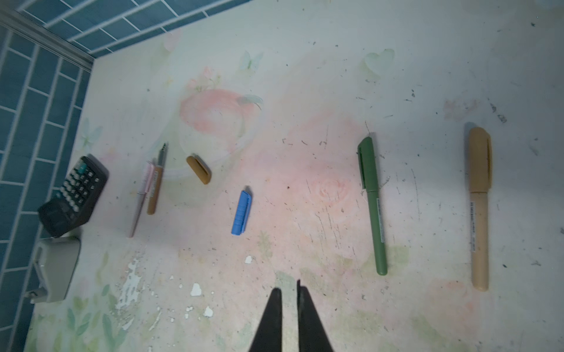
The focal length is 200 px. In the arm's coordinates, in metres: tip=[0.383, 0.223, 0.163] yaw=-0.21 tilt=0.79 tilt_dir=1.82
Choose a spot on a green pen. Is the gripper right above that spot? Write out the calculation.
Green pen: pixel (367, 160)
Where the gripper would land: (338, 259)
Error right in the image: about 0.041 m
Error up in the image: about 0.102 m
Image right, in the arm's axes = (cos(yaw), sin(yaw)) = (cos(-0.21), sin(-0.21)) = (0.978, -0.208)
Image up, in the arm's axes = (-sin(yaw), cos(yaw)) = (0.208, 0.978)
Move = error right * image right + error up * image up = 0.041 * (0.978, -0.208) + 0.102 * (0.208, 0.978) = (0.061, 0.091) m
Goal = tip + move = (0.383, 0.223) + (0.061, 0.091) = (0.444, 0.314) m
Distance to move = sqrt(0.061^2 + 0.091^2) = 0.110 m
Lined up (within 0.02 m)? 0.110 >= 0.02, so no
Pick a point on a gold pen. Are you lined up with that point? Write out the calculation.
Gold pen: pixel (478, 138)
Where the gripper would land: (338, 259)
Error right in the image: about 0.139 m
Error up in the image: about 0.109 m
Image right, in the arm's axes = (cos(yaw), sin(yaw)) = (cos(-0.21), sin(-0.21)) = (0.978, -0.208)
Image up, in the arm's axes = (-sin(yaw), cos(yaw)) = (0.208, 0.978)
Move = error right * image right + error up * image up = 0.139 * (0.978, -0.208) + 0.109 * (0.208, 0.978) = (0.159, 0.078) m
Goal = tip + move = (0.383, 0.223) + (0.159, 0.078) = (0.542, 0.301) m
Distance to move = sqrt(0.159^2 + 0.078^2) = 0.177 m
Lined up (within 0.02 m)? 0.177 >= 0.02, so no
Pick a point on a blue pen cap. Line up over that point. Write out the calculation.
Blue pen cap: pixel (243, 207)
Where the gripper would land: (338, 259)
Error right in the image: about -0.121 m
Error up in the image: about 0.061 m
Image right, in the arm's axes = (cos(yaw), sin(yaw)) = (cos(-0.21), sin(-0.21)) = (0.978, -0.208)
Image up, in the arm's axes = (-sin(yaw), cos(yaw)) = (0.208, 0.978)
Move = error right * image right + error up * image up = -0.121 * (0.978, -0.208) + 0.061 * (0.208, 0.978) = (-0.106, 0.085) m
Goal = tip + move = (0.383, 0.223) + (-0.106, 0.085) = (0.277, 0.308) m
Distance to move = sqrt((-0.106)^2 + 0.085^2) = 0.136 m
Already lined up (within 0.02 m)? 0.136 >= 0.02, so no
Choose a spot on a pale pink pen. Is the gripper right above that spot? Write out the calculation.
Pale pink pen: pixel (149, 167)
Where the gripper would land: (338, 259)
Error right in the image: about -0.330 m
Error up in the image: about 0.139 m
Image right, in the arm's axes = (cos(yaw), sin(yaw)) = (cos(-0.21), sin(-0.21)) = (0.978, -0.208)
Image up, in the arm's axes = (-sin(yaw), cos(yaw)) = (0.208, 0.978)
Move = error right * image right + error up * image up = -0.330 * (0.978, -0.208) + 0.139 * (0.208, 0.978) = (-0.294, 0.205) m
Goal = tip + move = (0.383, 0.223) + (-0.294, 0.205) = (0.089, 0.428) m
Distance to move = sqrt((-0.294)^2 + 0.205^2) = 0.358 m
Lined up (within 0.02 m)? 0.358 >= 0.02, so no
